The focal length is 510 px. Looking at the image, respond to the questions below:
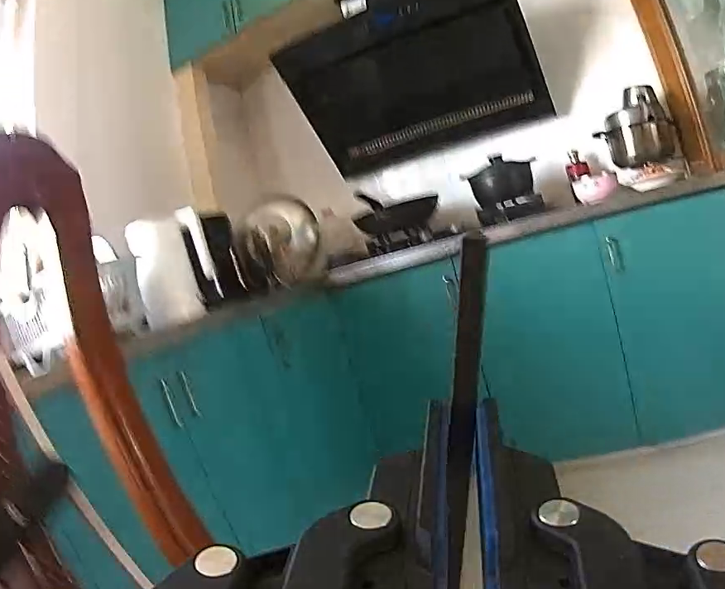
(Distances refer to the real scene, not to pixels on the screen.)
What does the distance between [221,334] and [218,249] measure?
342 mm

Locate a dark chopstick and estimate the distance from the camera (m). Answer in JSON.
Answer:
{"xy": [467, 379], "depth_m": 0.105}

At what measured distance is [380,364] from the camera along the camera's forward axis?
5.263 ft

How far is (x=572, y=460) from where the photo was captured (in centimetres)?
141.2

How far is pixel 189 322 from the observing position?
1.081 meters

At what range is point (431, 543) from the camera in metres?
0.076

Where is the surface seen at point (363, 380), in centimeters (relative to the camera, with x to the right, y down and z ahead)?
(0.0, 27.8, 164.0)

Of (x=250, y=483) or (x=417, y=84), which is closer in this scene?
(x=250, y=483)

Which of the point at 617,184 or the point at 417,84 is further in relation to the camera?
the point at 417,84

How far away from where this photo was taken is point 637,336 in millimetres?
1263

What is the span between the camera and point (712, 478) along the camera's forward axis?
105.7cm

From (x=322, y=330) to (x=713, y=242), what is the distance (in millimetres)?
1163

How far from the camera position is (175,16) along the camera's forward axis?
1.817 m

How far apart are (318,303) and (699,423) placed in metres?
1.215

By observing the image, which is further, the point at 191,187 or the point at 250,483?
the point at 191,187

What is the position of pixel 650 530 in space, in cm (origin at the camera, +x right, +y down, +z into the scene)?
(66.8, 58.5, 99.2)

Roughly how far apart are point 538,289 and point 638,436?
549 mm

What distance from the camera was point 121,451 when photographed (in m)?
0.333
